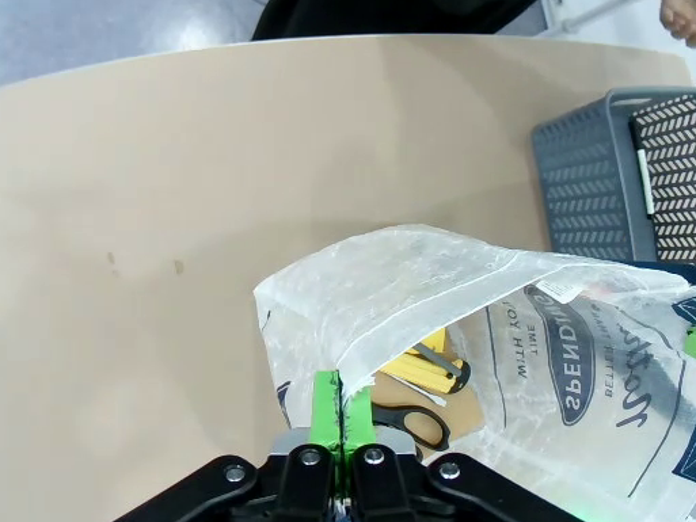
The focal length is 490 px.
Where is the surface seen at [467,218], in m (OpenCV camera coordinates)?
(0.125, -0.044, 0.504)

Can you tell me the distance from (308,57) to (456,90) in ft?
0.542

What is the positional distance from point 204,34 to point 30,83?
1029 millimetres

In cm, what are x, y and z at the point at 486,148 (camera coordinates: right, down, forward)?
(15.1, -12.2, 51.2)

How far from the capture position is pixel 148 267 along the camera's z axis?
0.391m

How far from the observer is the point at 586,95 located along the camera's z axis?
0.579 m

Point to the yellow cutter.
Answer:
(429,354)

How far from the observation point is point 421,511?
99 millimetres

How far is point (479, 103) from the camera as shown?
50.9 cm

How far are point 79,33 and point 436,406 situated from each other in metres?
1.322

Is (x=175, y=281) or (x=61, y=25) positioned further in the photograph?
(x=61, y=25)

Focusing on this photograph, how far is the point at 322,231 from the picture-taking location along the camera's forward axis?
44.8 centimetres

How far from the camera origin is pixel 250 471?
0.099 meters

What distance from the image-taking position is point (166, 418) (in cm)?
39.3

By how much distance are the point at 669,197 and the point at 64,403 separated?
67.6cm

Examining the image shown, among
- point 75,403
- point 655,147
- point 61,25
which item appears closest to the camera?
point 75,403

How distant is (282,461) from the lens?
10.6 cm

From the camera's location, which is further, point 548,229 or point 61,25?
point 61,25
